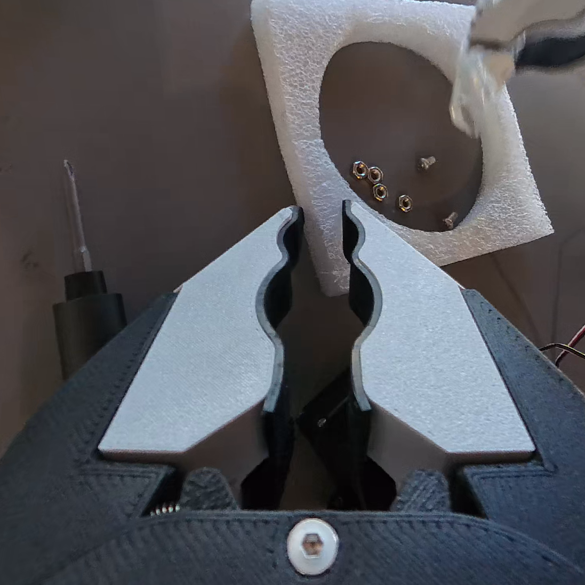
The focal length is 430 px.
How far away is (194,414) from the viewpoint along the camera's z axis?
7.4 cm

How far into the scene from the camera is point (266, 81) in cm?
15.2

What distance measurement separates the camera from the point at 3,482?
67 millimetres

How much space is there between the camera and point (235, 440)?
0.072m

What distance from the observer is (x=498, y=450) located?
6.5 centimetres

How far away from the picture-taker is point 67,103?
5.18 inches

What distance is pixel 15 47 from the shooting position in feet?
0.419

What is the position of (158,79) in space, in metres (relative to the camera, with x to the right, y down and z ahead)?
(-0.045, -0.073, 0.142)

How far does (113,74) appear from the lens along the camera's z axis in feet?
0.450

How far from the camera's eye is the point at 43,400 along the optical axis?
0.125 metres

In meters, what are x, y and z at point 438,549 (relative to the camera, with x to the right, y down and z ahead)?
(0.017, 0.029, 0.052)

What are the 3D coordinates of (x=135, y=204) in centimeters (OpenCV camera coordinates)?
(-4.9, -2.9, 13.7)
